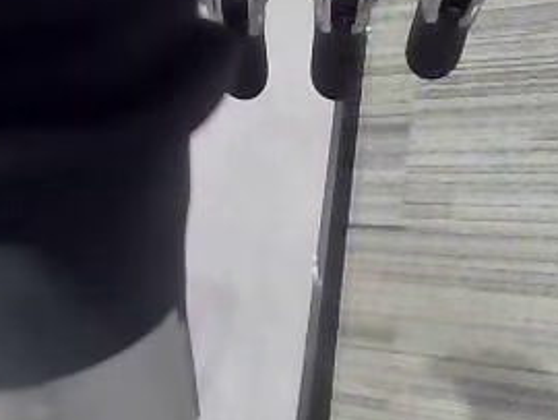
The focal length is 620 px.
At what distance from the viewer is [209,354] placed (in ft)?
1.73

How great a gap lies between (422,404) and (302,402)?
0.13m

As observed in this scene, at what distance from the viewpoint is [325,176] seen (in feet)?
2.33

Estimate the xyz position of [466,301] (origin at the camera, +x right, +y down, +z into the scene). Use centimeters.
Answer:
(19.9, 9.7, 66.1)

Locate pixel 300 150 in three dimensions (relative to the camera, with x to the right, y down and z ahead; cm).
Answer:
(2.3, -6.4, 66.0)

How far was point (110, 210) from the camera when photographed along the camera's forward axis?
57mm

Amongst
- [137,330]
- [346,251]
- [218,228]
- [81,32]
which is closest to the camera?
[81,32]

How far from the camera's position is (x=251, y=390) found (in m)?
0.57

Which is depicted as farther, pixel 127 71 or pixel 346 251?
pixel 346 251

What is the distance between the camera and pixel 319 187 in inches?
27.26

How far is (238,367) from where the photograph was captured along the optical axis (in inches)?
22.01

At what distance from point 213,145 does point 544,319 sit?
37.0cm

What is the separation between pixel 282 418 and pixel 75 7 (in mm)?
611

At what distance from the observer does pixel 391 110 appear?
76.5 cm

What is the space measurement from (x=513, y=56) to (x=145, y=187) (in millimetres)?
721

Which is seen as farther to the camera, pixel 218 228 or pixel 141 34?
pixel 218 228

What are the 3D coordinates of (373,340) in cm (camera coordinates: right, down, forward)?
(10.7, 14.9, 70.6)

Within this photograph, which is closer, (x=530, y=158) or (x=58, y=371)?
(x=58, y=371)

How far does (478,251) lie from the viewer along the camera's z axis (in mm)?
667

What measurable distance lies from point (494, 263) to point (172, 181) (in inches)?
25.24

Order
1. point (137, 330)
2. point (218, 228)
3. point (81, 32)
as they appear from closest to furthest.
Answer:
1. point (81, 32)
2. point (137, 330)
3. point (218, 228)

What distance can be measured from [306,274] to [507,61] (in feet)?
1.09

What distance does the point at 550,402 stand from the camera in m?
0.59
